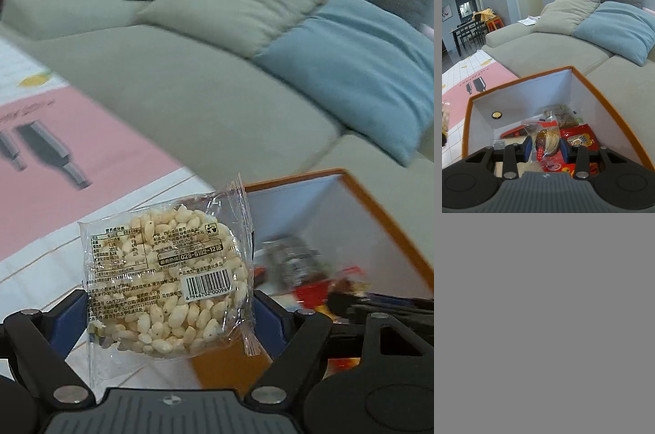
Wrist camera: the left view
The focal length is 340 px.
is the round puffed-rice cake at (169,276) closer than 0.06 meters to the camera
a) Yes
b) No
b
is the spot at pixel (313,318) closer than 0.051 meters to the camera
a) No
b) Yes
a
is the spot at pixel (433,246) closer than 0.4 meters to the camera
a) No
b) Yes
a
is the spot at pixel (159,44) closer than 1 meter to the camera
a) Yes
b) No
a
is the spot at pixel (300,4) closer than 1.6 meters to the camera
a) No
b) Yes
b
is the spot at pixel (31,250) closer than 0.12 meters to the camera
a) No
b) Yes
a
